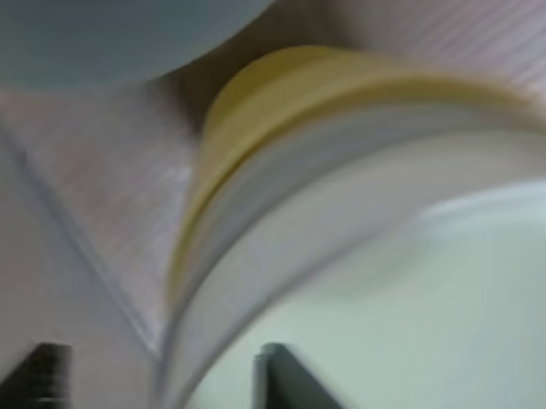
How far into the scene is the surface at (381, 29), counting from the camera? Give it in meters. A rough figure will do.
I'd estimate 0.18 meters.
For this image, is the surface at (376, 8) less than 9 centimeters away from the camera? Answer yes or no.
No
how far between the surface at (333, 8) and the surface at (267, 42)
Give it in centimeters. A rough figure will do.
It's about 2 centimeters.
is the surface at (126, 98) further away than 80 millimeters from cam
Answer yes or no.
Yes
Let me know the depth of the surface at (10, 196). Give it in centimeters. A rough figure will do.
I'd say 18 centimeters.
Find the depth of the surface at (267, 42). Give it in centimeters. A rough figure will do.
The surface at (267, 42) sits about 18 centimeters away.
